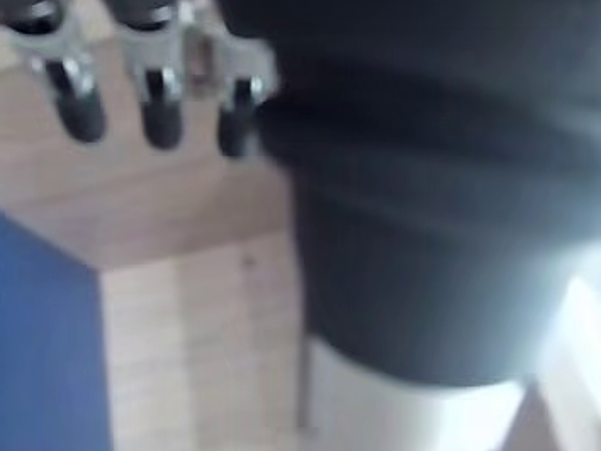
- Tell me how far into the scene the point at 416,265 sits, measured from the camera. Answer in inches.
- 3.3 in
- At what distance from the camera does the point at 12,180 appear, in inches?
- 14.3 in
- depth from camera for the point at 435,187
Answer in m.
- 0.060 m
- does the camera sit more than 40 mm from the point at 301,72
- yes
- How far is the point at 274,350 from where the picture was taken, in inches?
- 21.2 in
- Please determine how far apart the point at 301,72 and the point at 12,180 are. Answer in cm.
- 37.1 cm
